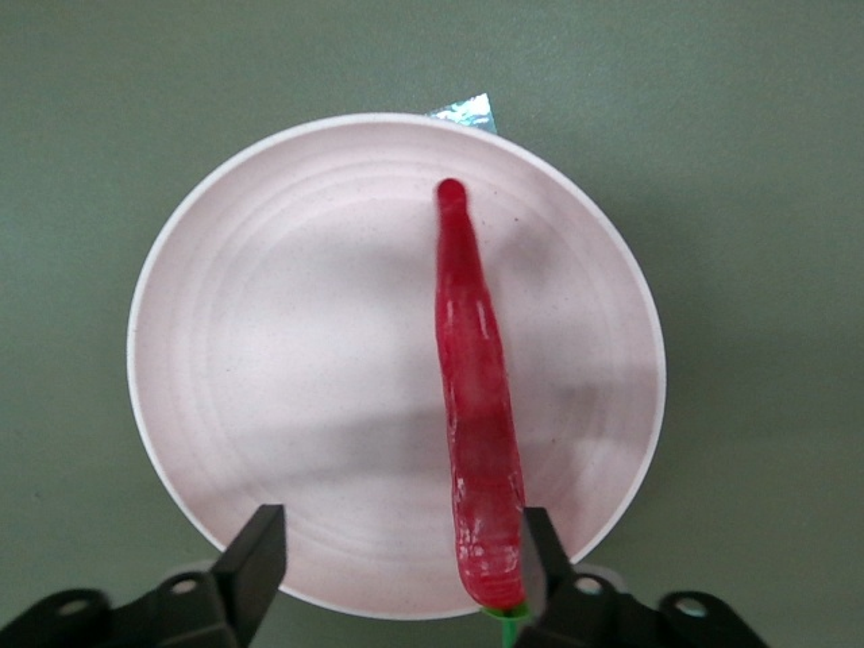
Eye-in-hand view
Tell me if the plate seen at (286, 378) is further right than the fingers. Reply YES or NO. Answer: NO
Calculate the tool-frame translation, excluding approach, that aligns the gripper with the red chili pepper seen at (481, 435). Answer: right: 1.0 inches; up: 0.9 inches
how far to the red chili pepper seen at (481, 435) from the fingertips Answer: 1.7 inches
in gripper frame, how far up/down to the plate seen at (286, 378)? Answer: up: 1.5 inches
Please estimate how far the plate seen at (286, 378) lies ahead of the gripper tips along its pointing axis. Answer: 2.2 inches
